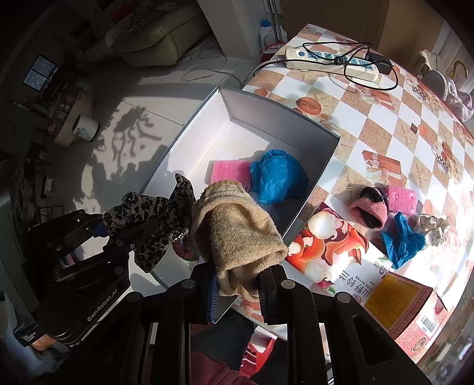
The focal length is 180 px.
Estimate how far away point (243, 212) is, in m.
0.111
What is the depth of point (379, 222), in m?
0.205
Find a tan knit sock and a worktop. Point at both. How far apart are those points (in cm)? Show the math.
Tan knit sock: pixel (240, 233), depth ~ 9.6 cm
Worktop: pixel (382, 124), depth ~ 26.3 cm
Offset across the image ~ 34.1 cm
Depth offset = 26.3 - 9.6 = 16.7 cm
Distance = sqrt(offset across the image**2 + depth offset**2) = sqrt(34.1**2 + 16.7**2) = 38.0 cm
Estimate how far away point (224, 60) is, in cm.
106.8
